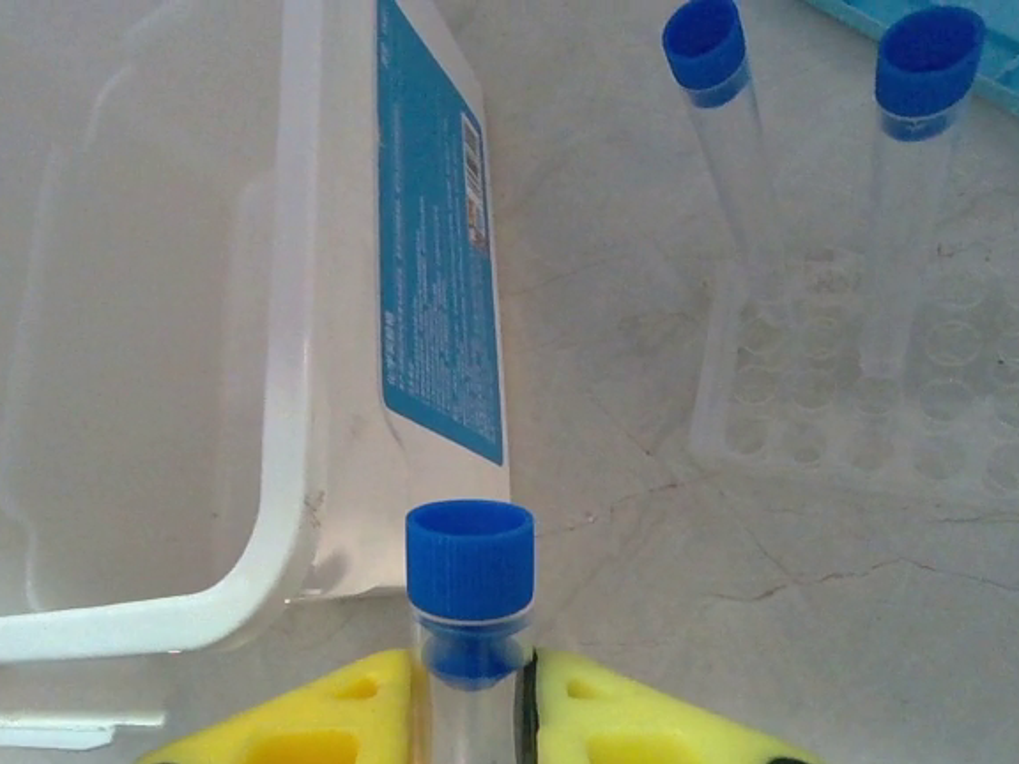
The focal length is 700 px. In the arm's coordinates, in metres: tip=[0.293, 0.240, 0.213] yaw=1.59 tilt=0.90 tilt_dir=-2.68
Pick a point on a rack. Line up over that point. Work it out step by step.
Rack: at (788, 443)
Spot straight below the gripper: (724, 670)
Offset right in the image ≈ 0.035 m
Offset up in the image ≈ 0.082 m
Image right, in the arm's axes = (cos(yaw), sin(yaw)) = (cos(1.59), sin(1.59)) = (-0.019, 1.000)
Image up, in the arm's axes = (-sin(yaw), cos(yaw)) = (-1.000, -0.019)
Move = offset right × image right + offset up × image up = 0.035 × (-0.019, 1.000) + 0.082 × (-1.000, -0.019) = (-0.083, 0.033) m
New position = tip + move = (0.293, 0.240) + (-0.083, 0.033) = (0.210, 0.273) m
Distance to move = √((-0.083)² + 0.033²) = 0.089 m
Already lined up (within 0.02 m)? 0.089 ≥ 0.02, so no
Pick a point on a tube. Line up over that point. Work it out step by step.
Tube: at (469, 563)
Spot straight below the gripper: (724, 670)
Offset right in the image ≈ 0.011 m, after correcting for the viewing angle (in raw pixels, the point is left of the landing spot)
Offset up in the image ≈ 0.014 m
Image right, in the arm's axes = (cos(yaw), sin(yaw)) = (cos(1.59), sin(1.59)) = (-0.019, 1.000)
Image up, in the arm's axes = (-sin(yaw), cos(yaw)) = (-1.000, -0.019)
Move = offset right × image right + offset up × image up = 0.011 × (-0.019, 1.000) + 0.014 × (-1.000, -0.019) = (-0.014, 0.011) m
New position = tip + move = (0.293, 0.240) + (-0.014, 0.011) = (0.279, 0.251) m
Distance to move = √((-0.014)² + 0.011²) = 0.018 m
Already lined up (within 0.02 m)? 0.018 < 0.02, so yes
